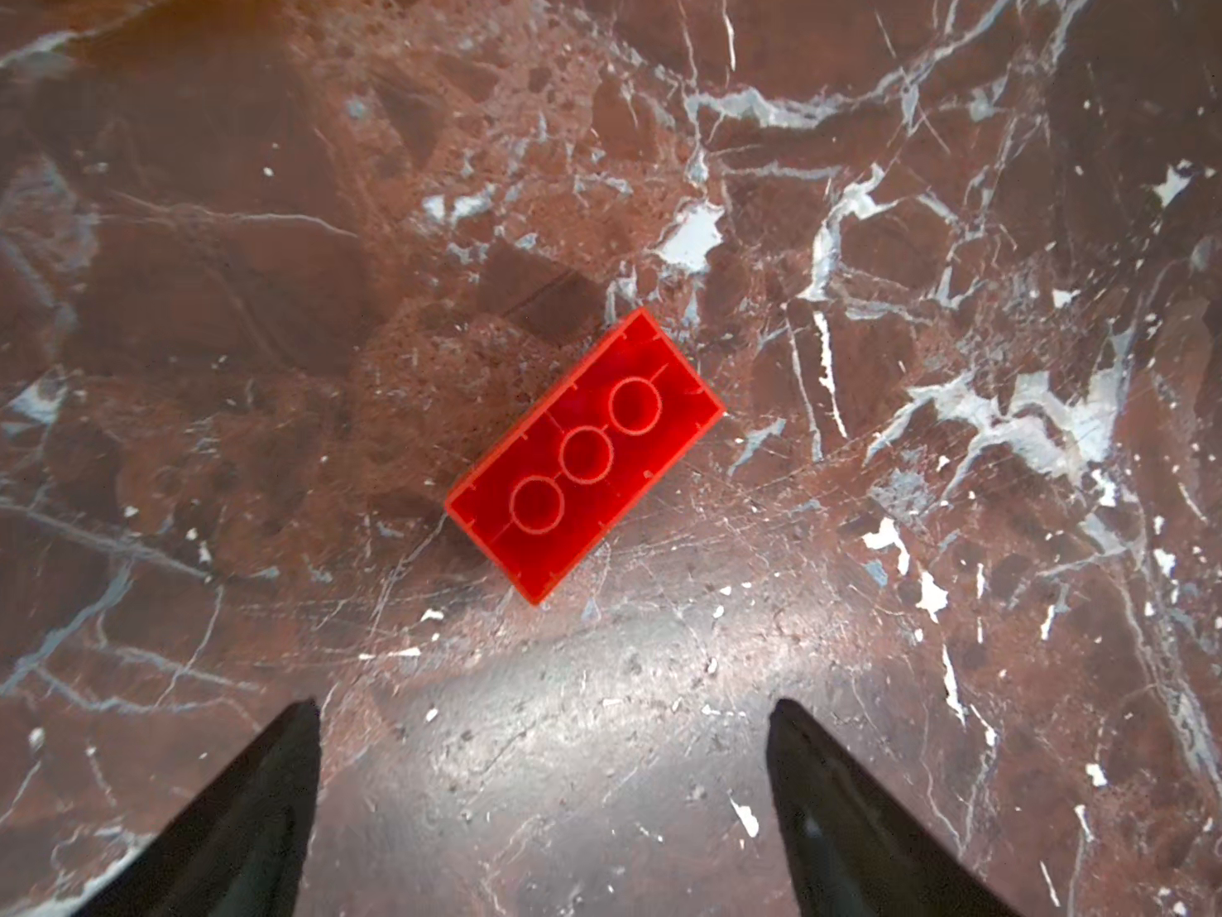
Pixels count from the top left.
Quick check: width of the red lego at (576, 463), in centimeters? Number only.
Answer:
3.2
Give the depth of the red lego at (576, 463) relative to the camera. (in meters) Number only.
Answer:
0.133
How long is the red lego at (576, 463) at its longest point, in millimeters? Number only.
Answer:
63
